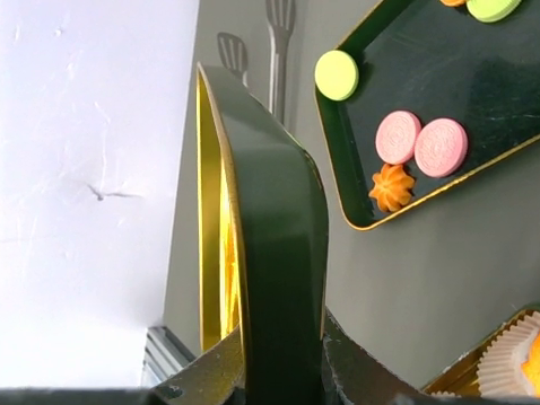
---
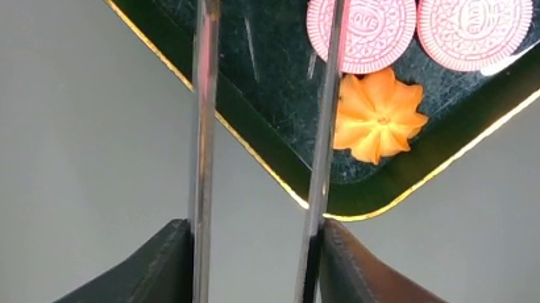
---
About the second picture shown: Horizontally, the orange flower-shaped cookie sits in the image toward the right.
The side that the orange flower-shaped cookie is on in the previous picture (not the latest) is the right.
